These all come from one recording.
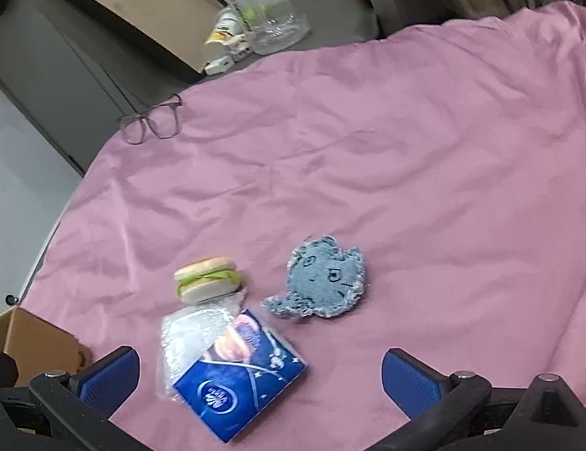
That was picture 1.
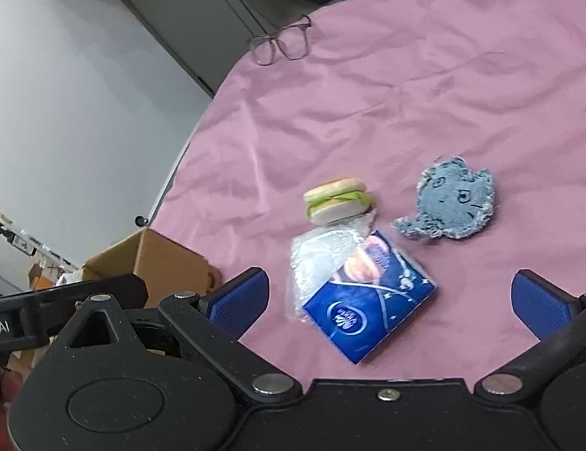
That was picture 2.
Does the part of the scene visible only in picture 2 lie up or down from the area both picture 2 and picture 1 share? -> down
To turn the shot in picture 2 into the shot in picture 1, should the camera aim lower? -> no
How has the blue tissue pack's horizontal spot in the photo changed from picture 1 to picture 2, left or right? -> right
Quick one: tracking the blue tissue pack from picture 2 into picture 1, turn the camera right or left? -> left
